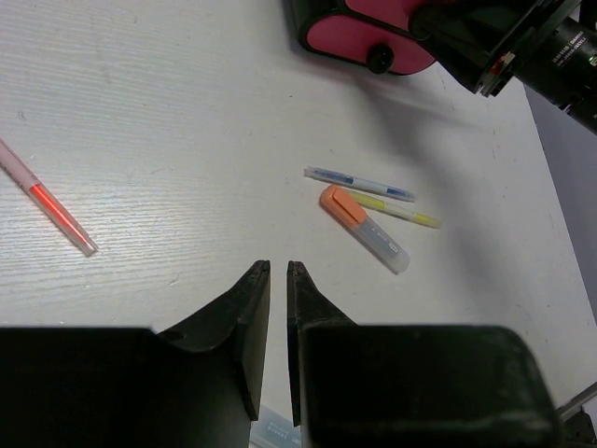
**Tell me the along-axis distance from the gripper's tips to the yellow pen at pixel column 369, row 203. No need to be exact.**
18 cm

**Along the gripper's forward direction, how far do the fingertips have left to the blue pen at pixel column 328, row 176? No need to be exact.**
18 cm

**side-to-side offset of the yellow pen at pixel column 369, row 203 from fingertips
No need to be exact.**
8 cm right

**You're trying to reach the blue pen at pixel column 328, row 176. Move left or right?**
right

